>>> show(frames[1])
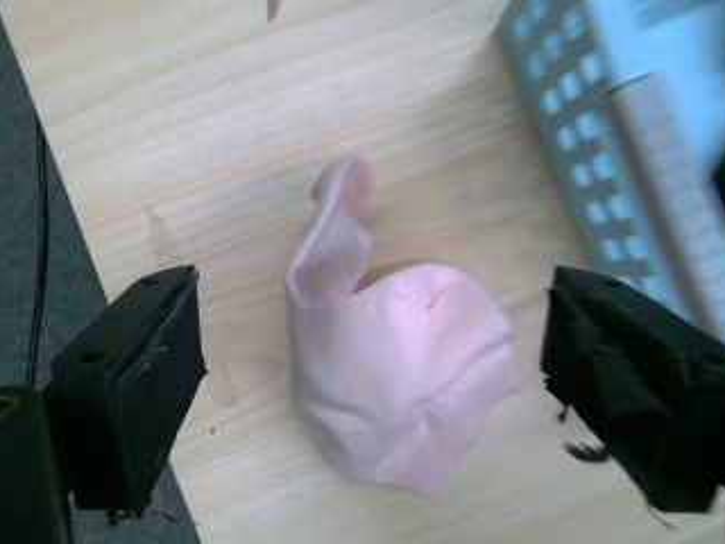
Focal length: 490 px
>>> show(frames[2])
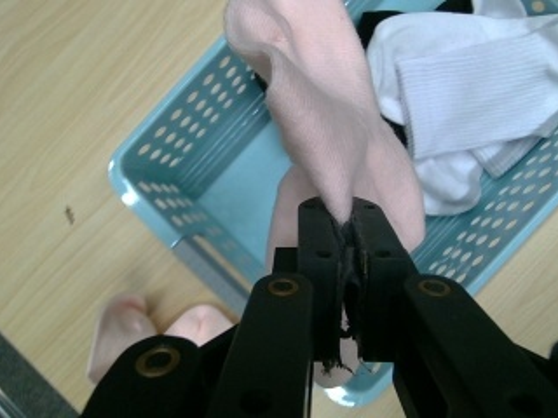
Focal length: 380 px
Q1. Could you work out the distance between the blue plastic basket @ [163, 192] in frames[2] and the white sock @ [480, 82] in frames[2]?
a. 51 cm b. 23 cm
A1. b.

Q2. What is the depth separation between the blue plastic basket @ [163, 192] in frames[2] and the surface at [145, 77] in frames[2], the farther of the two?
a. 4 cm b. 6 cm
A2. b.

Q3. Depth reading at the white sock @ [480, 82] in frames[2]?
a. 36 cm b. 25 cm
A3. b.

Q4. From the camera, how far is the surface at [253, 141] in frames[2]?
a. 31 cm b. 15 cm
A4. a.

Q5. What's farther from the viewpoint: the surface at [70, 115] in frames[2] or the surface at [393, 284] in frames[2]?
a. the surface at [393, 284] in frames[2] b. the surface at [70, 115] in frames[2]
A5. b.

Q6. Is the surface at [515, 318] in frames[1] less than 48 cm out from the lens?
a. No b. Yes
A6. b.

